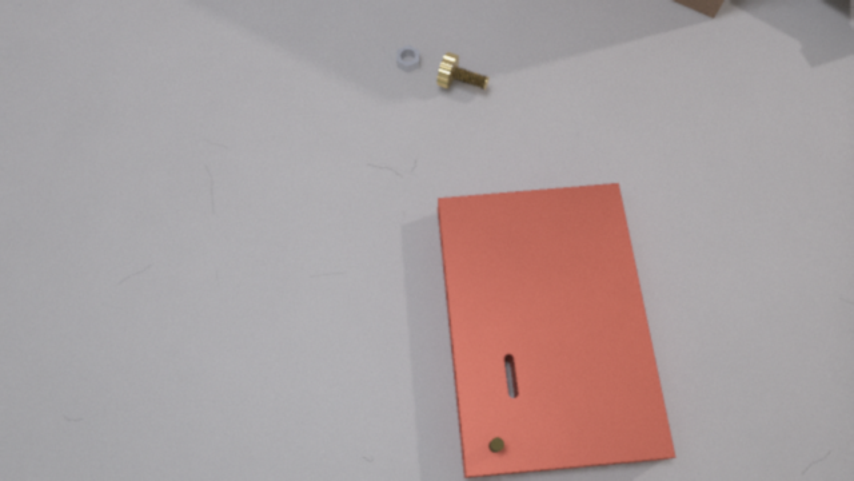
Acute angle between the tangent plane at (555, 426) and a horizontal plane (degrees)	0
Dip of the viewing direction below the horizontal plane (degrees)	69
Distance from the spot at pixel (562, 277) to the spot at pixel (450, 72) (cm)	13.0
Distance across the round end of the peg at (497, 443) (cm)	0.6
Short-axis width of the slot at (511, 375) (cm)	0.5
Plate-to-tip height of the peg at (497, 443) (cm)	1.5
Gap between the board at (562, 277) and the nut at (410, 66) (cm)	8.9
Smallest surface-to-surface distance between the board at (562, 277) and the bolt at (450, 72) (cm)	6.8
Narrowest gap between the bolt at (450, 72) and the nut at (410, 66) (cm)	1.5
